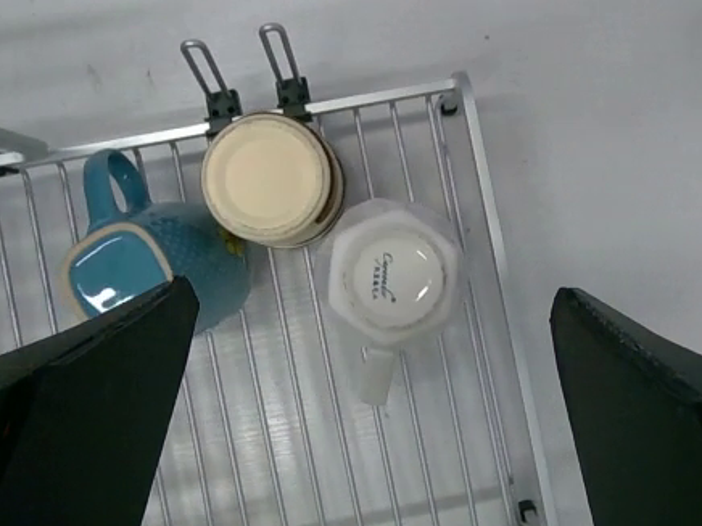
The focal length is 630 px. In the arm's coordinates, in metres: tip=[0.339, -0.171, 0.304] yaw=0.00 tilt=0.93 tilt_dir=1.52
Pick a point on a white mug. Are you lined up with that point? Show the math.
White mug: pixel (395, 280)
Spot straight below the gripper: (364, 277)
Gap right in the picture ≈ 0.013 m
Gap up in the picture ≈ -0.001 m
Picture right, in the arm's axes = (cos(yaw), sin(yaw)) = (cos(0.00), sin(0.00)) = (1.000, 0.000)
Picture up, in the arm's axes = (-sin(yaw), cos(yaw)) = (0.000, 1.000)
Move = gap right × picture right + gap up × picture up = 0.013 × (1.000, 0.000) + (-0.001) × (0.000, 1.000) = (0.013, -0.001) m
Target = tip + move = (0.339, -0.171) + (0.013, -0.001) = (0.352, -0.172) m
Length of the move = √(0.013² + (-0.001)²) = 0.013 m
Lined up (within 0.02 m)? 0.013 < 0.02, so yes
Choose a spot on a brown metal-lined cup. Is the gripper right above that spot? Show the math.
Brown metal-lined cup: pixel (271, 179)
Spot straight below the gripper: (364, 277)
Gap right in the picture ≈ -0.047 m
Gap up in the picture ≈ 0.047 m
Picture right, in the arm's axes = (cos(yaw), sin(yaw)) = (cos(0.00), sin(0.00)) = (1.000, 0.000)
Picture up, in the arm's axes = (-sin(yaw), cos(yaw)) = (0.000, 1.000)
Move = gap right × picture right + gap up × picture up = -0.047 × (1.000, 0.000) + 0.047 × (0.000, 1.000) = (-0.047, 0.047) m
Target = tip + move = (0.339, -0.171) + (-0.047, 0.047) = (0.292, -0.124) m
Length of the move = √((-0.047)² + 0.047²) = 0.066 m
Lined up (within 0.02 m)? 0.066 ≥ 0.02, so no
